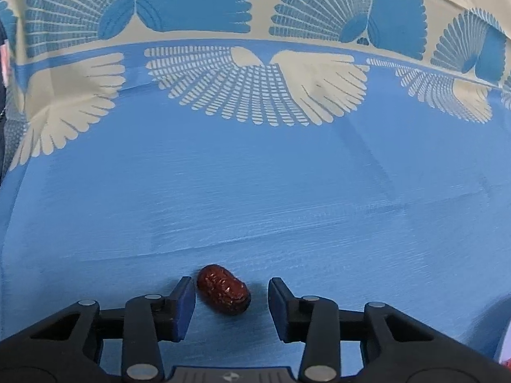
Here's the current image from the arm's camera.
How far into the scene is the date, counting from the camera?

16.7 cm.

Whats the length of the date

3.5 cm.

